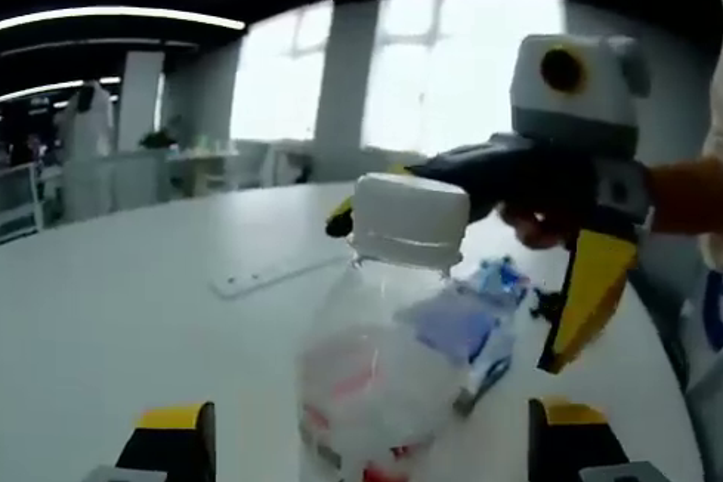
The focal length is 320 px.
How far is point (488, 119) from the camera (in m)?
2.159
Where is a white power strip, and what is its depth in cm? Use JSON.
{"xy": [241, 283], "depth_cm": 38.9}
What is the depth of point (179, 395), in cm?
20.4
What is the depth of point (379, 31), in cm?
239.1
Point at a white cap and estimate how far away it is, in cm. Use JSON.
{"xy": [410, 221], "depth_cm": 7.4}
